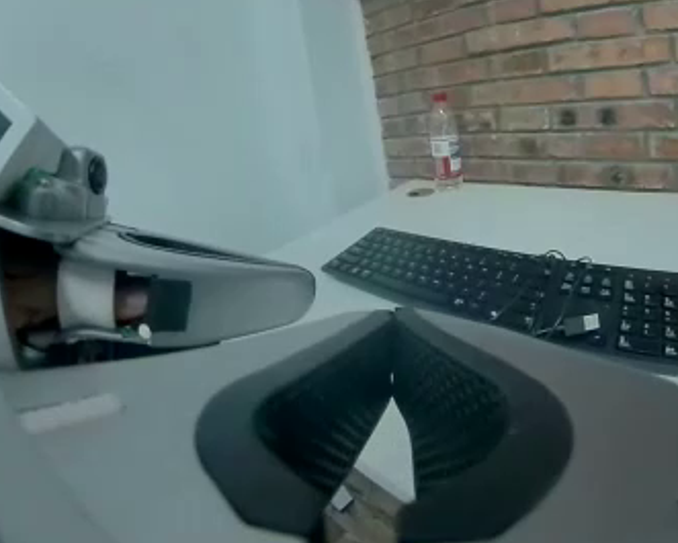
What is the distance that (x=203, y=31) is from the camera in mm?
555

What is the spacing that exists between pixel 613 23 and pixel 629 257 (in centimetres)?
41.5

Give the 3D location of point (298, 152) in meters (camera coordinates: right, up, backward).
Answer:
(-0.113, 0.297, -0.766)

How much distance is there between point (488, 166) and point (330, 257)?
0.41 m

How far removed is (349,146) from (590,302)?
67.6cm

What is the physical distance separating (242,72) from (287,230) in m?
0.41

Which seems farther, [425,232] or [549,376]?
[425,232]

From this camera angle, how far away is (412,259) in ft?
1.34

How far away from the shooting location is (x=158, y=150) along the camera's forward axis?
0.61m

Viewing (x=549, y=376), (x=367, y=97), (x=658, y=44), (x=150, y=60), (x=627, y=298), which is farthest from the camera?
(x=367, y=97)

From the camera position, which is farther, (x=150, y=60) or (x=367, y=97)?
(x=367, y=97)

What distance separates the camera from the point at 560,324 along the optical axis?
0.787 feet

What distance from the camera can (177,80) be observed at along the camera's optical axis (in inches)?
22.52

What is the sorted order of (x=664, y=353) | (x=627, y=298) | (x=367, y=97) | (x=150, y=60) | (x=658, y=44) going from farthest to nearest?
(x=367, y=97), (x=150, y=60), (x=658, y=44), (x=627, y=298), (x=664, y=353)

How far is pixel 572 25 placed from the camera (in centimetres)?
33.6

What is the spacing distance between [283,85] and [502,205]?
59.7cm

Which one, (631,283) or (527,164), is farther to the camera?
(527,164)

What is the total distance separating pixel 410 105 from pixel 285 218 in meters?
0.44

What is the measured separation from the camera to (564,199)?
47.2cm

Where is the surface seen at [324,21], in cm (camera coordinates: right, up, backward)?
(-6.1, 60.8, -61.3)

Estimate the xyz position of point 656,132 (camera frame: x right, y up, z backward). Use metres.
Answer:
(0.548, 0.195, -0.332)

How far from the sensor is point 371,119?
78.1 centimetres

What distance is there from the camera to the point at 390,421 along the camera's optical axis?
0.25 meters
